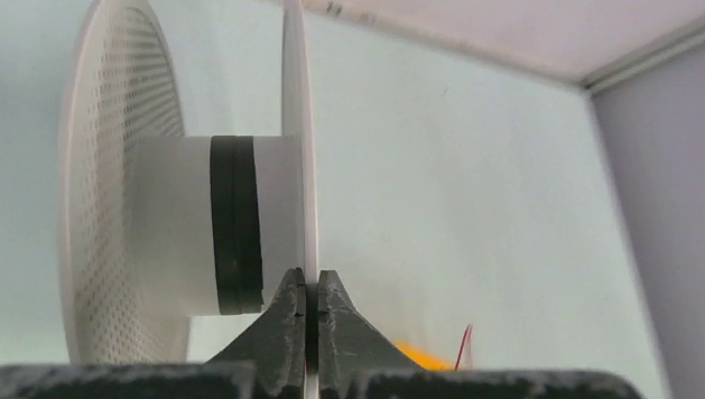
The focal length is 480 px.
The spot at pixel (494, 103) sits 64 centimetres from the camera.
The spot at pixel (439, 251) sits 50 centimetres from the camera.
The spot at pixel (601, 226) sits 71 centimetres from the camera.
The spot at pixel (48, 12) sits 34 centimetres from the camera.
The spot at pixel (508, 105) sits 66 centimetres from the camera.
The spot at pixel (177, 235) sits 16 centimetres from the camera.
